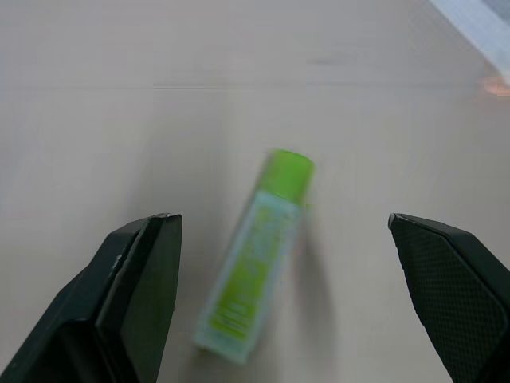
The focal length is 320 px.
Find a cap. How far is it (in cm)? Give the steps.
Pixel: (288, 173)
Opposite edges: (266, 166), (308, 183)
Apparent size = sqrt((308 - 266)**2 + (183 - 166)**2) = 45 px
Actual size ~ 2.8 cm
Distance = focal length * actual size / apparent size = 320 * 2.8 / 45 = 19.9 cm
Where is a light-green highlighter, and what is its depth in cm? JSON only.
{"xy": [231, 319], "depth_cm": 13.5}
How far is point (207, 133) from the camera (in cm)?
20.2
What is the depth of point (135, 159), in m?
0.183
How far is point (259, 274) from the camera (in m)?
0.145
